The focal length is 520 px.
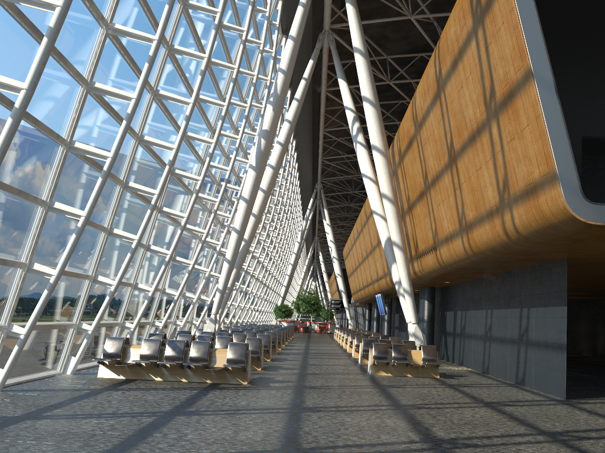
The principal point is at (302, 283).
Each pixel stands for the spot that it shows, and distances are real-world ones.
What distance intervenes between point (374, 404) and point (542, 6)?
29.5 feet

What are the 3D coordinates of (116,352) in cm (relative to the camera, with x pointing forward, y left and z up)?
(1131, 403, -151)

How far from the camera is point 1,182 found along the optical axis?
767cm

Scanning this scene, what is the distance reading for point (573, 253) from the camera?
35.0 ft

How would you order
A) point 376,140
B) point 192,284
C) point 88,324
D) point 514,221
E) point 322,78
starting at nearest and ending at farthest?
point 514,221 < point 88,324 < point 376,140 < point 192,284 < point 322,78

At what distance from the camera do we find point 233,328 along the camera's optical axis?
23468 mm

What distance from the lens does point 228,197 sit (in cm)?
2239

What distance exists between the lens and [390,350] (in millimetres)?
14627

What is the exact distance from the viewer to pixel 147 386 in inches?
405

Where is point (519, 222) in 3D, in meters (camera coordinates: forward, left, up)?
(9.31, -3.88, 1.08)

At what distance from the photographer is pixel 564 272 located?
11.3m

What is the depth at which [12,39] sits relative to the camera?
23.4ft

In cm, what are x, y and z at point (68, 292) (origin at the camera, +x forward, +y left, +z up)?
(1090, 489, -21)

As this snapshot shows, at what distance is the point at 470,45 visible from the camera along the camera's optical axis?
32.1 feet

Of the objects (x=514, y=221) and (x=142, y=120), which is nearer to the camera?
(x=514, y=221)

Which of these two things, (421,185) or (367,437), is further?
(421,185)

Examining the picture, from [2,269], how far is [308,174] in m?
39.0

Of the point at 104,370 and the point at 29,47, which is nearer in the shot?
the point at 29,47

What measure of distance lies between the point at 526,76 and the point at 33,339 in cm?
984

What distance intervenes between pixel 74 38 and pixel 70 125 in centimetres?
142

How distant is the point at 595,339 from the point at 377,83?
19.2 metres

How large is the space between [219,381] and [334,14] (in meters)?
21.9

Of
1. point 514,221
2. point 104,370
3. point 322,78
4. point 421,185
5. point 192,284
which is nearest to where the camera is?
point 514,221
